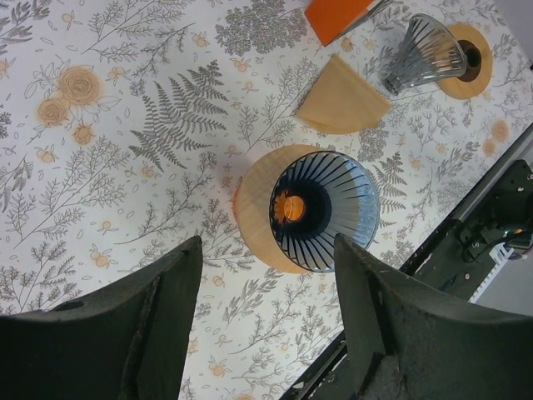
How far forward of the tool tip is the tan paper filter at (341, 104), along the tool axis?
Roughly 32.3 centimetres ahead of the tips.
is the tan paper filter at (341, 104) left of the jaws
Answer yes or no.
No
